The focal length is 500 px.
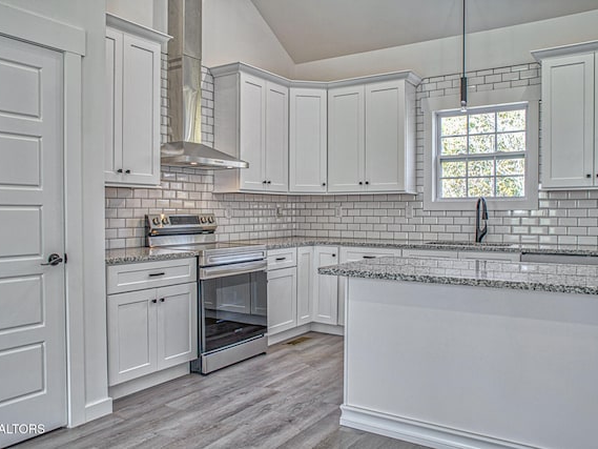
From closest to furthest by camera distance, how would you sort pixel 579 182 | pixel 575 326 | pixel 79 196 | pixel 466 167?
pixel 575 326
pixel 79 196
pixel 579 182
pixel 466 167

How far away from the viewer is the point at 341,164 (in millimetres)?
5251

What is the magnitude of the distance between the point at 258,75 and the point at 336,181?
1.35 metres

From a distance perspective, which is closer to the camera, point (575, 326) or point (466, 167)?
point (575, 326)

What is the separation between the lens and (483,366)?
242 centimetres

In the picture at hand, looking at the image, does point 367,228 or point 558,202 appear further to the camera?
point 367,228

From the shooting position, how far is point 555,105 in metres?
4.27

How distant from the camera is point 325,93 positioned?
530 cm

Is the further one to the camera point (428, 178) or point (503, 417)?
point (428, 178)

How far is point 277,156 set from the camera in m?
5.07

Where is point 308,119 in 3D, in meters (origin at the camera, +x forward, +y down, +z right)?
(5.27, -1.11, 0.10)

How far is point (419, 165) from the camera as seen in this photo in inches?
205

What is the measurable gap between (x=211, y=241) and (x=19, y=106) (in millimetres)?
2310

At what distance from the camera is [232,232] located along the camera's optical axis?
16.4ft

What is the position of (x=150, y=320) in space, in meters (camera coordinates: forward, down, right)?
(3.35, 0.65, -1.00)

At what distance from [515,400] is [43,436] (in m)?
2.44

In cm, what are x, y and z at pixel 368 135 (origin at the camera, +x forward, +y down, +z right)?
(510, -91, 71)

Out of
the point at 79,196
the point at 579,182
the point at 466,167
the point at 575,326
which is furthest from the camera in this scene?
the point at 466,167

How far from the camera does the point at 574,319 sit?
224 cm

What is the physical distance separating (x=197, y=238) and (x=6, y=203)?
79.9 inches

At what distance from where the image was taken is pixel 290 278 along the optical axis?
4.74 meters

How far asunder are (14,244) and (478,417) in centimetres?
249

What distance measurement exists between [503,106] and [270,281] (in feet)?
9.16
